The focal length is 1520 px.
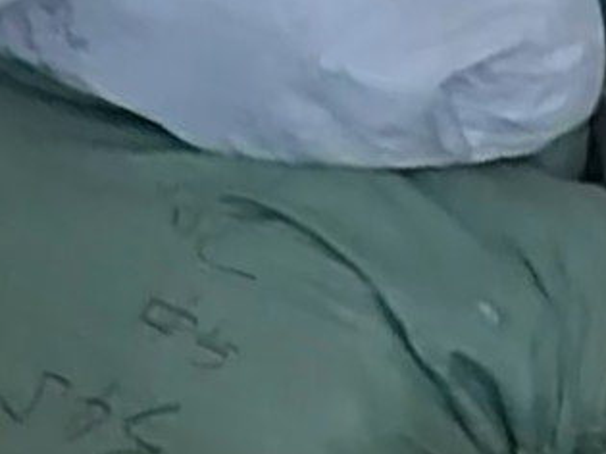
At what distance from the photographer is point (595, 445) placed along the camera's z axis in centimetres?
111.7

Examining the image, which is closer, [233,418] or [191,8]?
[233,418]

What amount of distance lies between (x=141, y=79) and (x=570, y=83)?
0.343m

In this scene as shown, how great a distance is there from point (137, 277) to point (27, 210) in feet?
0.487

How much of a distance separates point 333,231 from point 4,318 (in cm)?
26.2

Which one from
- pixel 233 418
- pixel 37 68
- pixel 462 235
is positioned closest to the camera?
pixel 233 418

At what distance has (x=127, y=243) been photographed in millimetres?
1133

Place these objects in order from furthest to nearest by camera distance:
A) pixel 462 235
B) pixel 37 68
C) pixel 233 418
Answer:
pixel 37 68, pixel 462 235, pixel 233 418

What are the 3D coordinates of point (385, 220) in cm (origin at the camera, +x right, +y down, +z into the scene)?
(6.3, -0.5, 115.4)

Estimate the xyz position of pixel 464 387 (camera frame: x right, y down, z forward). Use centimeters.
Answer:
(11.5, 11.5, 109.4)

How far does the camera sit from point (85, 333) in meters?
1.108

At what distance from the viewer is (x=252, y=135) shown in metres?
1.214

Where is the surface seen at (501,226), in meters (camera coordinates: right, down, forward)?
(0.157, -0.001, 1.211)

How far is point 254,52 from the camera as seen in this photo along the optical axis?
3.892ft

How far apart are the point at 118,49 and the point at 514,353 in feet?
1.343

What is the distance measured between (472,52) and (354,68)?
93mm

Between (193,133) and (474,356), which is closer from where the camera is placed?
(474,356)

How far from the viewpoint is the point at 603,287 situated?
1260 millimetres

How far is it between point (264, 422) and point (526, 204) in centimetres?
33.5

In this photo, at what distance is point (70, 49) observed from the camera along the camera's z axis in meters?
1.263

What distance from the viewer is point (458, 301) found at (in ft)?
3.659

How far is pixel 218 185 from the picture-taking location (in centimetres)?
115.1

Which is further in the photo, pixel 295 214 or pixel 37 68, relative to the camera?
pixel 37 68
